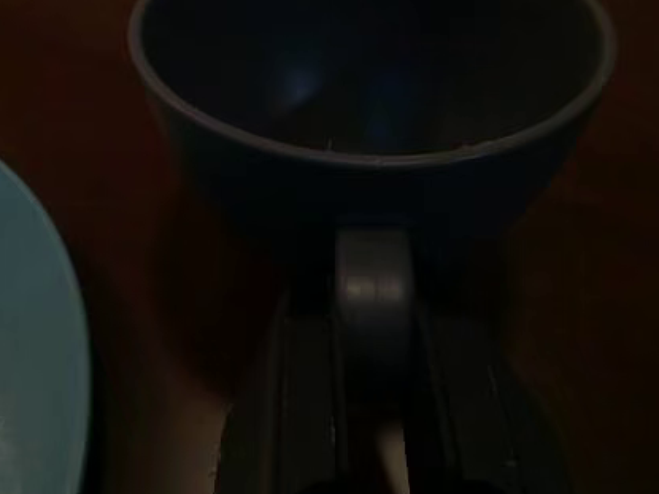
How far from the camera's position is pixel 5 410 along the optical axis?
0.125 metres

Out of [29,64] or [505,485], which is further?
[29,64]

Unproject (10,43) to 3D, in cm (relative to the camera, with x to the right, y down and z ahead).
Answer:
(-12.2, -7.7, 23.3)

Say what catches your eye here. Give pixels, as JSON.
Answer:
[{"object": "dark blue bowl", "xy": [367, 69]}]

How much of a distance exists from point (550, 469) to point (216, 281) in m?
0.109

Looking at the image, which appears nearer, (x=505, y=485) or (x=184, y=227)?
(x=505, y=485)

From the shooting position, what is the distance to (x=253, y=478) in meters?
0.069

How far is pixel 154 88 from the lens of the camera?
10.9 cm

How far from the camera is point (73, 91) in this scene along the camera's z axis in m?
0.214

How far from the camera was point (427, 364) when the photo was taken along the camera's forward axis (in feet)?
0.268

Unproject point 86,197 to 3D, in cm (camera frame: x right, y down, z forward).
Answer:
(-7.0, -1.4, 18.2)

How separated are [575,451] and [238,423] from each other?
0.094 meters

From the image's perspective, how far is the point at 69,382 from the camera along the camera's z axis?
12.0 centimetres

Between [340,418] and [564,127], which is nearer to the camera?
[340,418]

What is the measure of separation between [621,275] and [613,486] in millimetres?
57

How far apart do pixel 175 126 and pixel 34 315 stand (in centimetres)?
5.4

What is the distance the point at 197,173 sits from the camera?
11.4cm

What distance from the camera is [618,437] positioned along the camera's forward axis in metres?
0.146
